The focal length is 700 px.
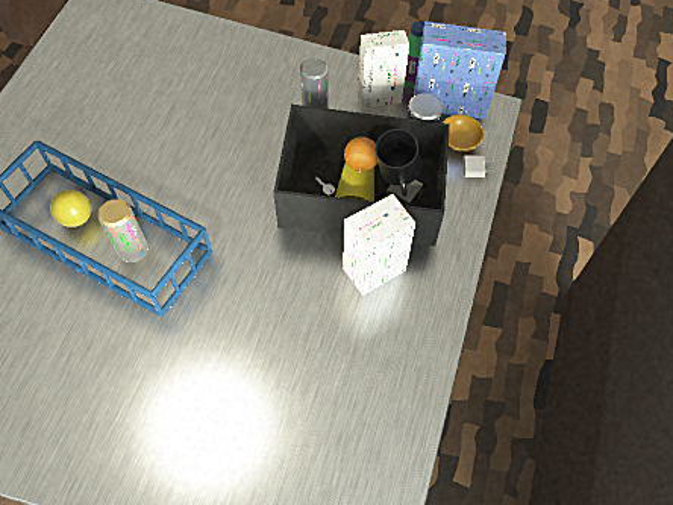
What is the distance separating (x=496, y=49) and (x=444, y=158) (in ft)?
0.790

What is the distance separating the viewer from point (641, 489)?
3.623 ft

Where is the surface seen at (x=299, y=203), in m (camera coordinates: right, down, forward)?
(-0.062, -0.087, 1.262)

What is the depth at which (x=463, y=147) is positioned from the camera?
1438mm

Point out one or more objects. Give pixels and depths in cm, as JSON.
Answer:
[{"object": "bowl", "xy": [464, 132], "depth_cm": 145.6}, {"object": "can", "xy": [314, 84], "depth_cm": 136.5}, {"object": "mug", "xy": [397, 153], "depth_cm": 131.7}]

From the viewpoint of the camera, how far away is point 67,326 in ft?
4.102

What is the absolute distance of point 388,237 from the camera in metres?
1.138

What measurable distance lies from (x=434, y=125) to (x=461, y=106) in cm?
16.8

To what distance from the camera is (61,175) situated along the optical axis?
1.387 meters

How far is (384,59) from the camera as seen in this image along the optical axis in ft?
4.498

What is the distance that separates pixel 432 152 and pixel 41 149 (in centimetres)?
72.1

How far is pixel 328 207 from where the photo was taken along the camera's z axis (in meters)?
1.258

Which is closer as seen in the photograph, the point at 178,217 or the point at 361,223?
the point at 361,223

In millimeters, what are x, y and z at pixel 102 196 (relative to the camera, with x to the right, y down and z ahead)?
(-429, -105, 1364)

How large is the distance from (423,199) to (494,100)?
0.311m

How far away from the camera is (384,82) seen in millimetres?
1429
